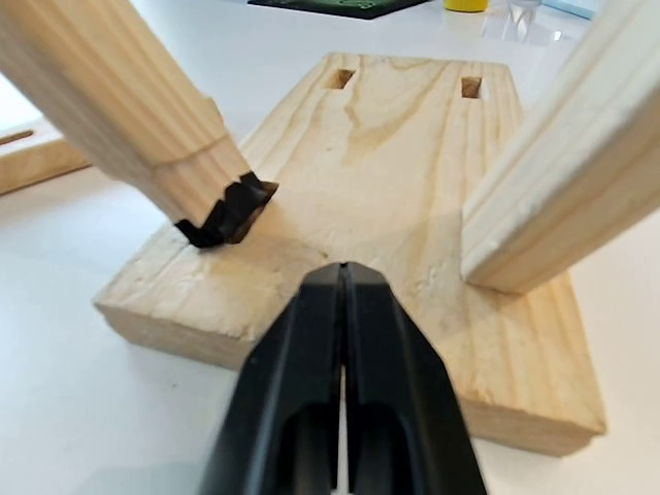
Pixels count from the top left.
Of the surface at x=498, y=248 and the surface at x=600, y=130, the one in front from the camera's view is the surface at x=600, y=130.
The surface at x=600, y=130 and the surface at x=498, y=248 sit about 3.5 centimetres from each other.
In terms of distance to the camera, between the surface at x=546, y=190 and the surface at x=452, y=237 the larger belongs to the surface at x=452, y=237.
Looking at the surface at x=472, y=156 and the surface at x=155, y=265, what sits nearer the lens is the surface at x=155, y=265.
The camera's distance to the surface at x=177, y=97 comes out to 9.4 centimetres.
